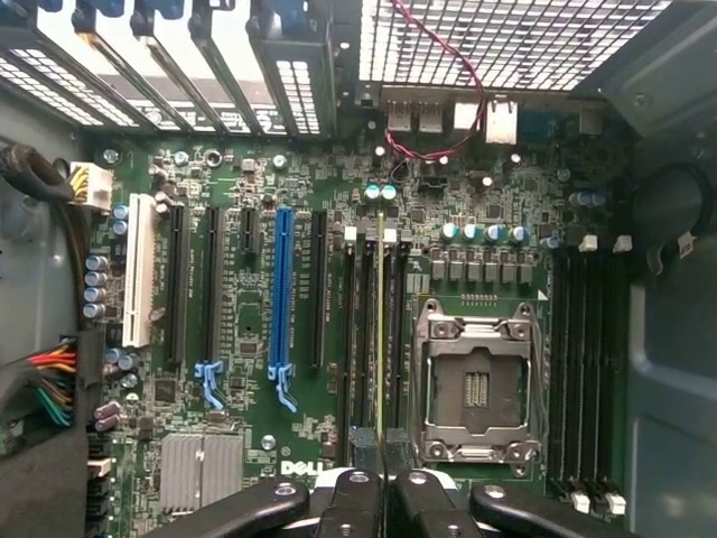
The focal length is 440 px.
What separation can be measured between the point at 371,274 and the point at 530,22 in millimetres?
146

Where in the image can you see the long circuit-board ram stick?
(380, 324)

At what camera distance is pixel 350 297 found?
260mm

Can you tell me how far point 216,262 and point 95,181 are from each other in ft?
0.262

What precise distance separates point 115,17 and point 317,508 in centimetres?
17.0

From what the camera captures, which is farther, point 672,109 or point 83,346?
point 83,346

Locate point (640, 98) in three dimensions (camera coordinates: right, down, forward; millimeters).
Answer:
(131, -81, 202)

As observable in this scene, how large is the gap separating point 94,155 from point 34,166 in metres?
0.059

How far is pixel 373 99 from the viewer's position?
9.41 inches

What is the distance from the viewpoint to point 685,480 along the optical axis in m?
0.218

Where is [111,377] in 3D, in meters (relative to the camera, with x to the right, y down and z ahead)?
(-0.144, 0.060, 0.257)

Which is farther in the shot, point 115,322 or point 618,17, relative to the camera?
point 115,322

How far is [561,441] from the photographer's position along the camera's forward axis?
0.259 metres

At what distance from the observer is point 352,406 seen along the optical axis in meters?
0.258

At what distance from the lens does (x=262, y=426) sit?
25.9cm

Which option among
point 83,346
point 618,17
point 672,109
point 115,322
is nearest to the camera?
point 618,17

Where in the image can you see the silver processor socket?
[473,387]

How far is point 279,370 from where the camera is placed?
24.8 centimetres

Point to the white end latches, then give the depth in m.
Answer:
[350, 233], 0.245 m

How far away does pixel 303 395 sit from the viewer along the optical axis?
260 millimetres
